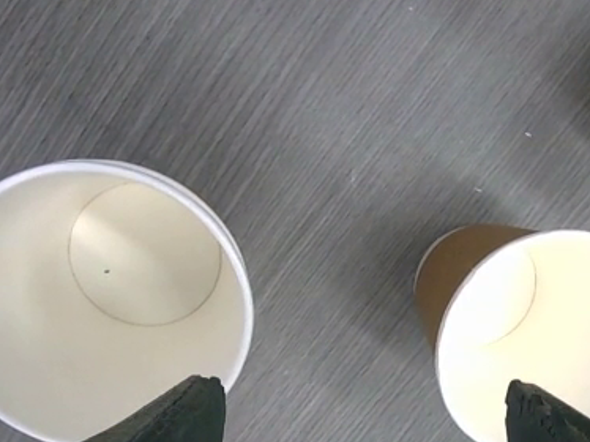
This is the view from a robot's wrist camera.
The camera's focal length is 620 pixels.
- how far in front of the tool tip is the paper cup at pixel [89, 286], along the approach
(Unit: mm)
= 93
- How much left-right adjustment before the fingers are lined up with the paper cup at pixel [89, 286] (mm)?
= 116 to the left
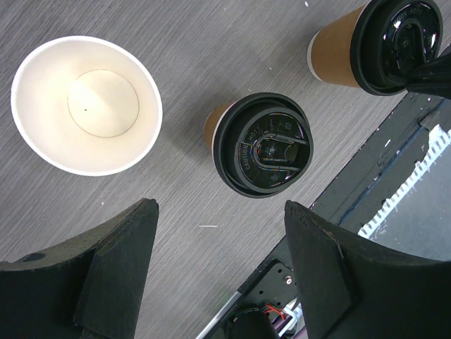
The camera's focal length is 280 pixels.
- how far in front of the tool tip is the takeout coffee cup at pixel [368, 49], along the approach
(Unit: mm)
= 144
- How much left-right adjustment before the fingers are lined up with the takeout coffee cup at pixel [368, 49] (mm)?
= 125 to the right
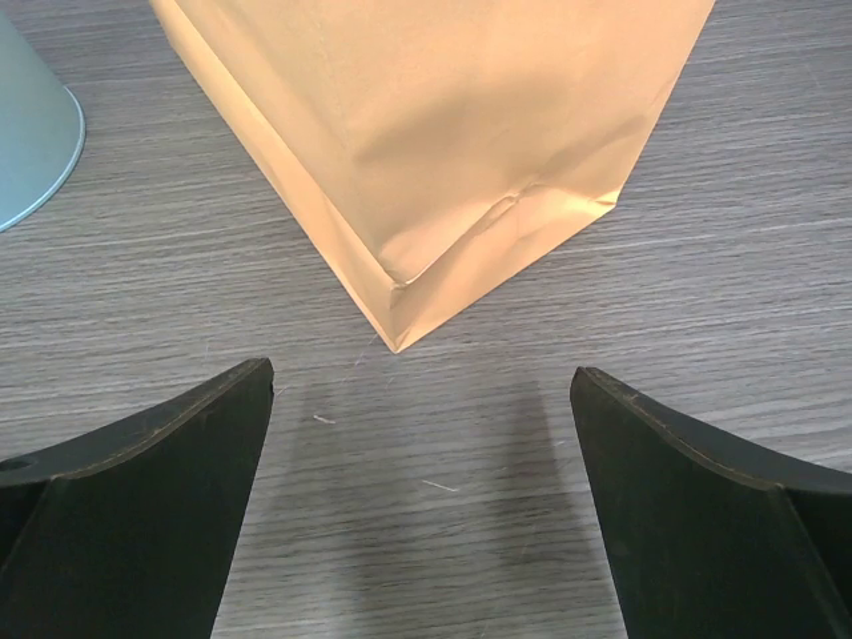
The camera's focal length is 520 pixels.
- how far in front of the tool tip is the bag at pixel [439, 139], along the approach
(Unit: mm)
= 20
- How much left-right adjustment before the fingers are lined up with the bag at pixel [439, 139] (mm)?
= 5 to the right
